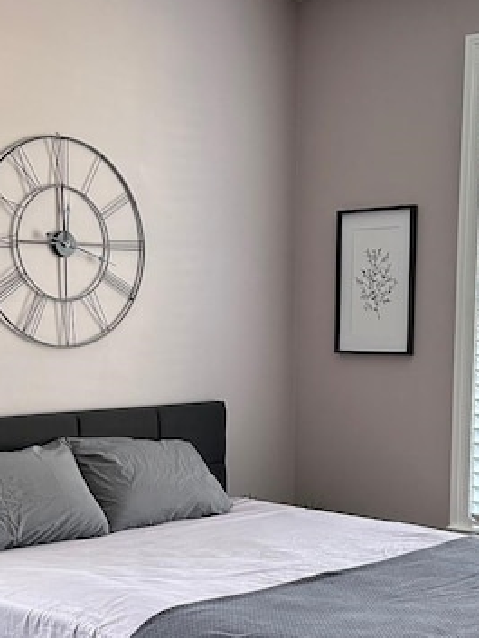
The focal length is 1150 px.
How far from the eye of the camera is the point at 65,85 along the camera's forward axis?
4516 millimetres

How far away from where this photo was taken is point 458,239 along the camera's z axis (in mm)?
4717

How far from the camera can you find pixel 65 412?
177 inches

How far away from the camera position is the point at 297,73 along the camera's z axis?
542 cm

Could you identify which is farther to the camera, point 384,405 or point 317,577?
point 384,405

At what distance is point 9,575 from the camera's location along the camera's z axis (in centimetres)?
342

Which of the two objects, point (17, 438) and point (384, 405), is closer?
point (17, 438)

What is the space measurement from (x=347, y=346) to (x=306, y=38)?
4.63ft

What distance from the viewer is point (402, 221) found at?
4.92 m

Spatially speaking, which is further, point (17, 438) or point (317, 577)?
point (17, 438)

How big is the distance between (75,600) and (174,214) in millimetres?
2179

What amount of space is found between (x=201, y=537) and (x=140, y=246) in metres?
1.34

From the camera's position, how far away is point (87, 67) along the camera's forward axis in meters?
4.59

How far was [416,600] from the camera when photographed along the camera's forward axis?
3119 millimetres

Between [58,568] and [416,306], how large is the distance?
6.82ft

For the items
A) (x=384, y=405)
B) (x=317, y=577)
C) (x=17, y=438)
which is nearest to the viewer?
(x=317, y=577)

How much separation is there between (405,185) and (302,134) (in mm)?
674

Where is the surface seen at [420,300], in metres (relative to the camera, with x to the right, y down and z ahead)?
(0.76, -0.07, 4.88)

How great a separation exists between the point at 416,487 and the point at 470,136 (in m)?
1.46

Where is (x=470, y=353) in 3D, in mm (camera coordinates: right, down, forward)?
(941, 142, 4683)

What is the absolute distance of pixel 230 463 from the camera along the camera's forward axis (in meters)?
5.16

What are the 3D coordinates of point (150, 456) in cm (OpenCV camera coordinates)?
(-34, 53, 440)

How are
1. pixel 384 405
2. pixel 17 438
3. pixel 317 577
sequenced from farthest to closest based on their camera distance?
pixel 384 405 > pixel 17 438 > pixel 317 577
